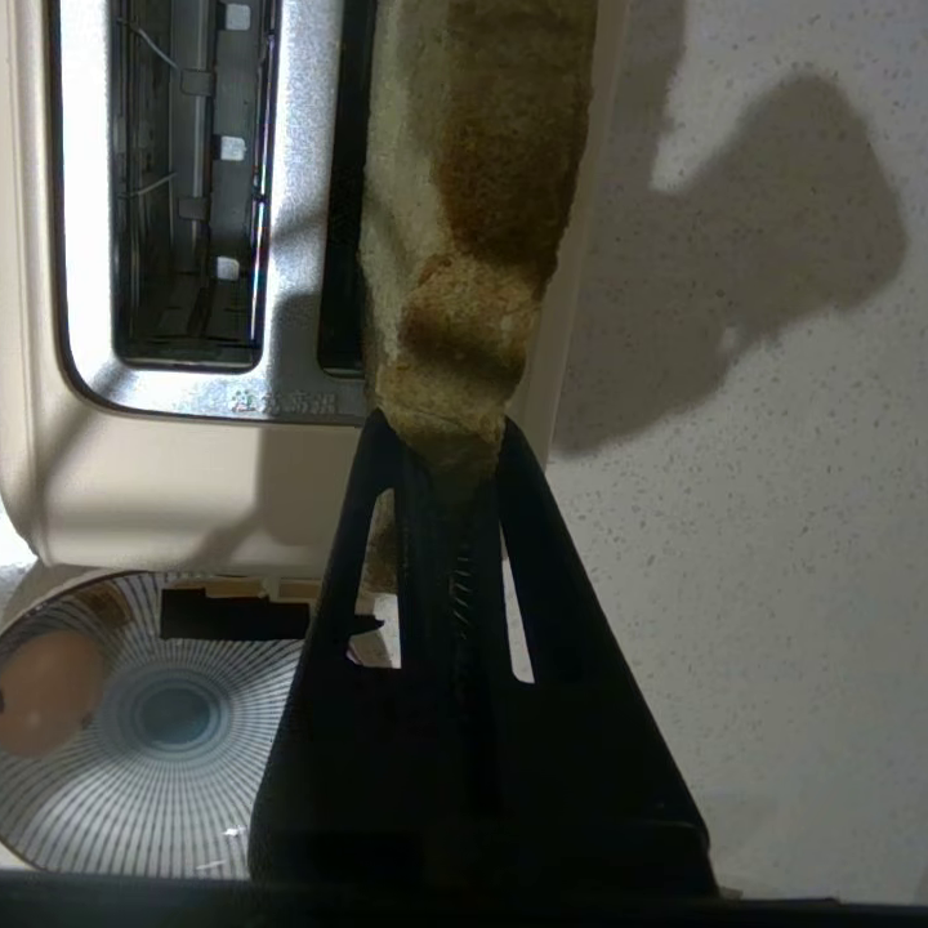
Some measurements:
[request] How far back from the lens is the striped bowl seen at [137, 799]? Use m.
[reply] 0.378 m
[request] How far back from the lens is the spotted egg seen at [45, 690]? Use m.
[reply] 0.337 m
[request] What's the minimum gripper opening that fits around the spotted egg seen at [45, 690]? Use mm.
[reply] 41 mm
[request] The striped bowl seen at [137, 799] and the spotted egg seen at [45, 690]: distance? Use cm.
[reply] 7.9 cm
